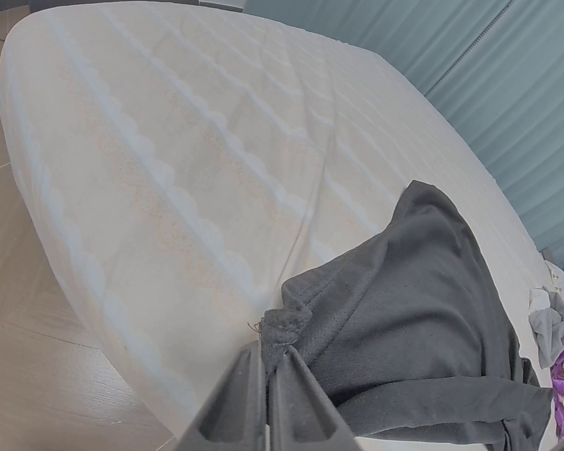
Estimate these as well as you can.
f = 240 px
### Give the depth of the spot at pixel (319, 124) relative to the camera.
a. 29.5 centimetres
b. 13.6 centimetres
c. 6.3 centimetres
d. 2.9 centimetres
a

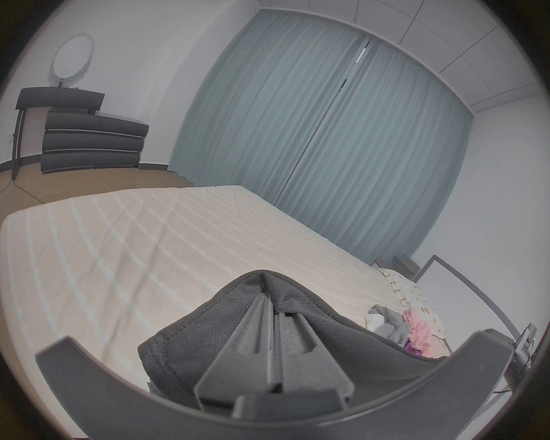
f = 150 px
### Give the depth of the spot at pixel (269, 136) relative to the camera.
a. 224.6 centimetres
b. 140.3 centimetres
b

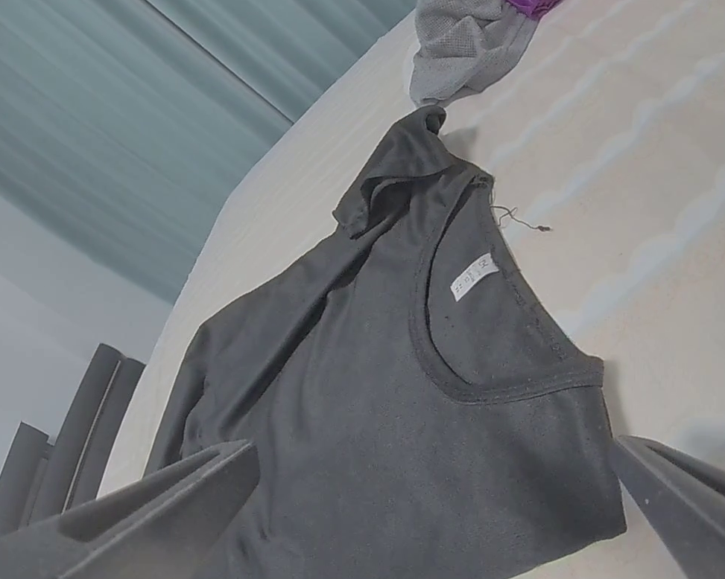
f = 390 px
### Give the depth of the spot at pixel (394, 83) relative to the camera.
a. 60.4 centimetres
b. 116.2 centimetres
a

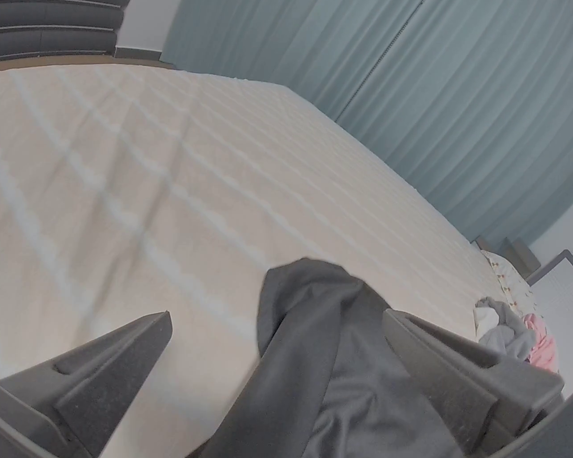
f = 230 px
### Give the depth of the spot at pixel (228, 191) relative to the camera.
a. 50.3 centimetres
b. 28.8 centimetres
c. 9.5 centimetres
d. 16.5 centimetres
b

